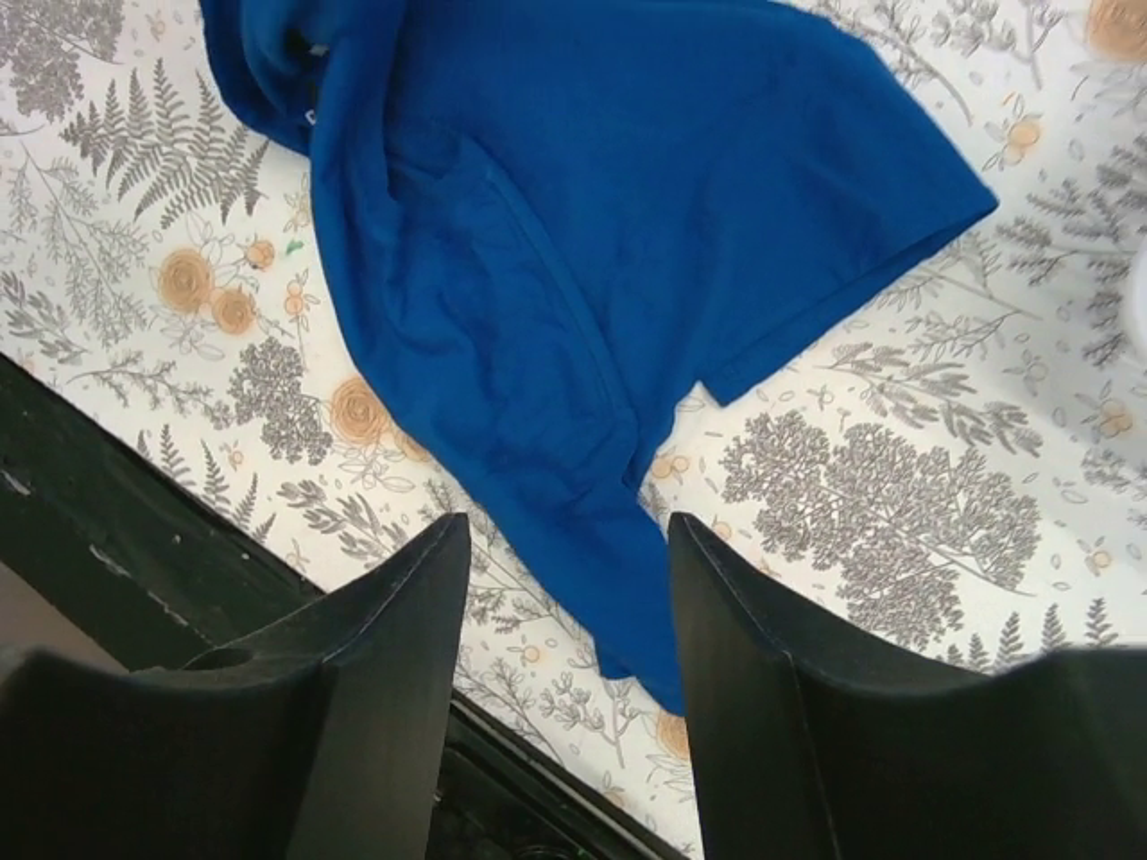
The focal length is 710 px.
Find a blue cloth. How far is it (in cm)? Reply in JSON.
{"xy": [592, 206], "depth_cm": 36.0}
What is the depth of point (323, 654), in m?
0.074
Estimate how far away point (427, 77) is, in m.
0.373
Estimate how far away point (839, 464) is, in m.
0.358
